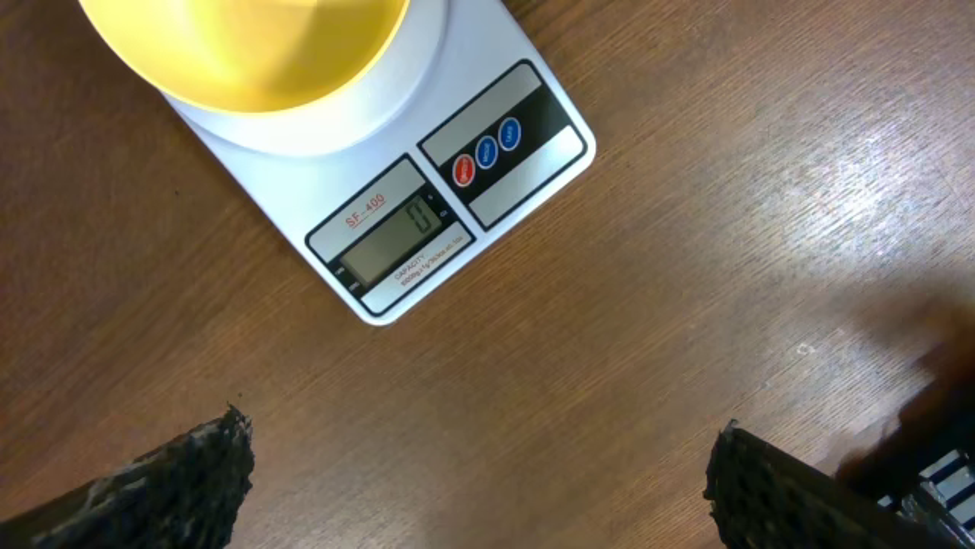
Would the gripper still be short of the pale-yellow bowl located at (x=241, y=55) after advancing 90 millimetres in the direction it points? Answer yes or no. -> yes
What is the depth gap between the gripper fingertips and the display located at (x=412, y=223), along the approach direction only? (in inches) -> About 6.5 inches.
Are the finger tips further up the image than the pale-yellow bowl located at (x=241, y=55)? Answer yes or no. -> No.
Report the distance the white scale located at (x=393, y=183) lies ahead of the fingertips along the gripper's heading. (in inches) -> 6.6 inches.
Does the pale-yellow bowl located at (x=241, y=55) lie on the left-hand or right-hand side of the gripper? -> Left, I think.
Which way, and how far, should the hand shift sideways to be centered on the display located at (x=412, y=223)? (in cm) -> 3.8 centimetres to the left or so.
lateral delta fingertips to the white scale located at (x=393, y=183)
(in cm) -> Close to 4.6 centimetres to the left.
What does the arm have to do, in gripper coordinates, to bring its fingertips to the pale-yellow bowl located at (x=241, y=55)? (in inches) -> Move 4.2 inches to the left, 2.5 inches up and 6.3 inches forward.
